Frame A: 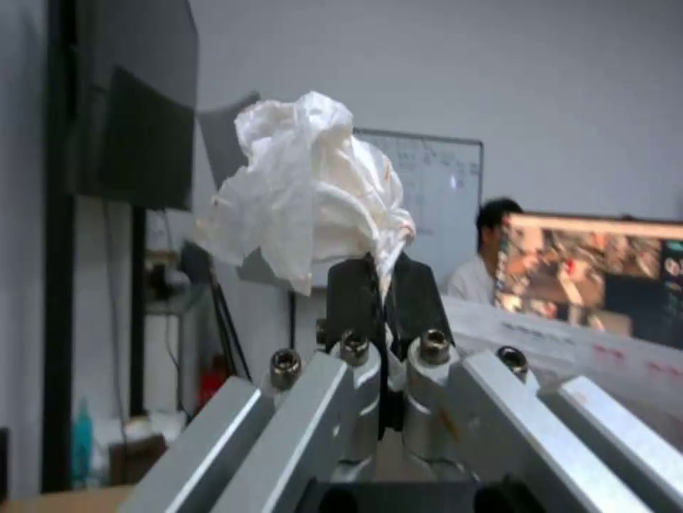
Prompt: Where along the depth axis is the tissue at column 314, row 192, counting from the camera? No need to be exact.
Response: 13 cm

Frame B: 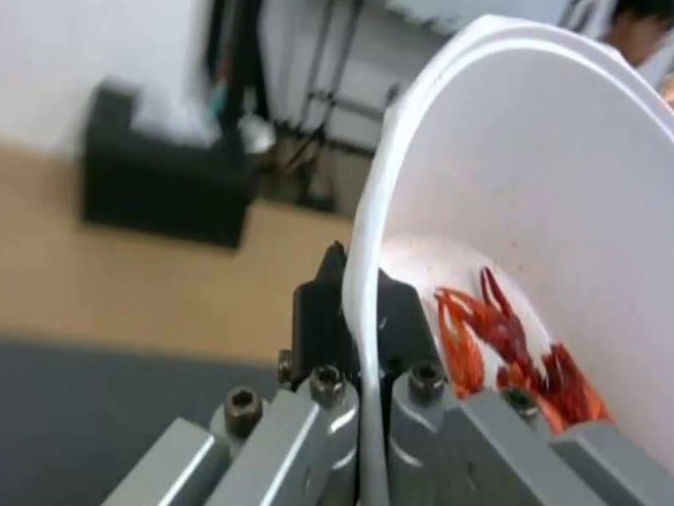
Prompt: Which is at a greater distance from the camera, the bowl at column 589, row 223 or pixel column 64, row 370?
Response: pixel column 64, row 370

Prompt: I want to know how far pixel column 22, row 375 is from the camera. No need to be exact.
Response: 35 cm

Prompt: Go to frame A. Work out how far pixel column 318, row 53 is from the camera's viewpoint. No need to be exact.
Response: 277 cm

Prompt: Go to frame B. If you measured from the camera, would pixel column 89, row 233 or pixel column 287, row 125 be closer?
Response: pixel column 89, row 233

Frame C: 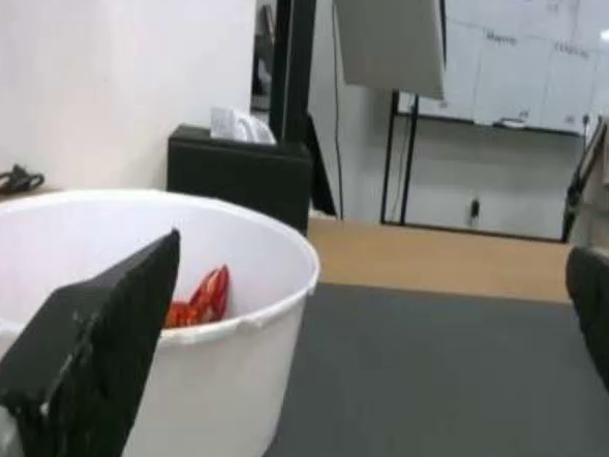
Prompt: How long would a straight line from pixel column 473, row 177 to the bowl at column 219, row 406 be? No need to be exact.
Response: 318 cm

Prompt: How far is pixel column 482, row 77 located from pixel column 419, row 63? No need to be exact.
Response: 124 cm

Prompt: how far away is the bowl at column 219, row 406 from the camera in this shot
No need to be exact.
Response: 28 cm

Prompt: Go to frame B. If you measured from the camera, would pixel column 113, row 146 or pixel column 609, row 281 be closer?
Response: pixel column 609, row 281

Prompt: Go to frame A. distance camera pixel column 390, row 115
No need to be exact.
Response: 287 cm

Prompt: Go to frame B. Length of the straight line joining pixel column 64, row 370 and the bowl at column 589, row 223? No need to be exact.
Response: 42 cm

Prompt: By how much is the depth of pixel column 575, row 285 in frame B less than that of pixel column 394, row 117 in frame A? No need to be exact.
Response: 263 cm

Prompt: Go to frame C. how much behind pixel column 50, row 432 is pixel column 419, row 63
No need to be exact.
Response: 178 cm

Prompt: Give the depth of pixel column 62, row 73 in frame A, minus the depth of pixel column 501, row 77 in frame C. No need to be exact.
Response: -227 cm

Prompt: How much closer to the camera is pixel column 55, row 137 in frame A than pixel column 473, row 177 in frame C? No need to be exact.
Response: 255 cm

